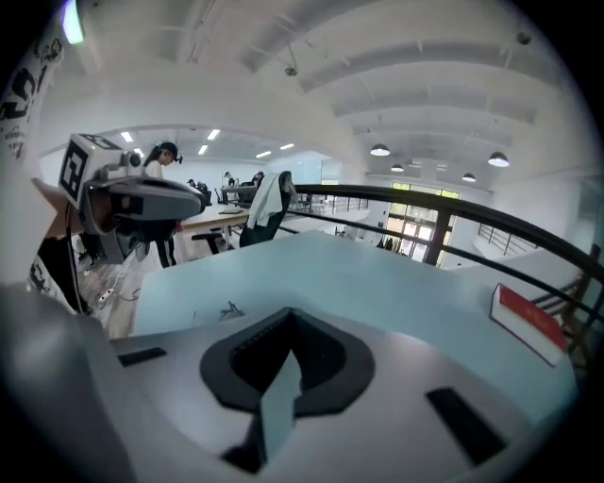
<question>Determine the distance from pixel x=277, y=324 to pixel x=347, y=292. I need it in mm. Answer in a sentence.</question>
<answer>From pixel x=277, y=324 to pixel x=347, y=292 it is 280mm.</answer>
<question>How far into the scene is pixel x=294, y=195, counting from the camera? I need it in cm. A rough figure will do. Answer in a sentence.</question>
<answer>Along the camera's viewing axis, pixel x=294, y=195 is 106cm out.</answer>
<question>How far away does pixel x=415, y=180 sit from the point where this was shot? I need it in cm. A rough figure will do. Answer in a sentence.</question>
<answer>The camera sees pixel x=415, y=180 at a depth of 501cm.</answer>
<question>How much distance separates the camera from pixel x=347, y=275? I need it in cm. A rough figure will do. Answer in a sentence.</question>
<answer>Pixel x=347, y=275 is at a depth of 40cm.</answer>
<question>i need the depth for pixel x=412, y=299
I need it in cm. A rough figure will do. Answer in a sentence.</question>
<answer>In camera coordinates, pixel x=412, y=299 has a depth of 28cm.</answer>
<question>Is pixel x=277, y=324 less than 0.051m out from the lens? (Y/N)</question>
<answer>N</answer>
